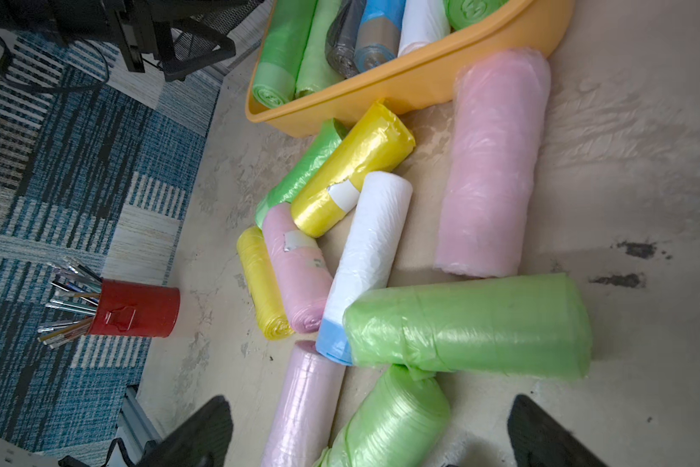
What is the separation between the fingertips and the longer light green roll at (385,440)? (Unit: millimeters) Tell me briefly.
Close to 97 millimeters.
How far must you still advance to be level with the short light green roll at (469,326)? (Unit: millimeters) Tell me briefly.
The short light green roll at (469,326): 62 millimeters.
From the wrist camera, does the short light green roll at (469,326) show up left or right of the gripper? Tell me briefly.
Confirmed: right.
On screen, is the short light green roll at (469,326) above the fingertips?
Yes.
